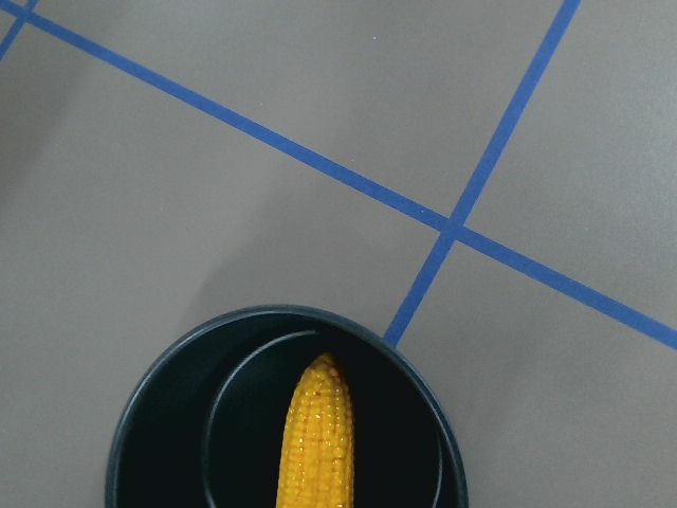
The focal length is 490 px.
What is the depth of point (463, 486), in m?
0.21
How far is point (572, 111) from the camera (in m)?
0.31
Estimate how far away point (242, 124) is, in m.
0.36
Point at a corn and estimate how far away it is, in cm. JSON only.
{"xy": [315, 463], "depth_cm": 26.3}
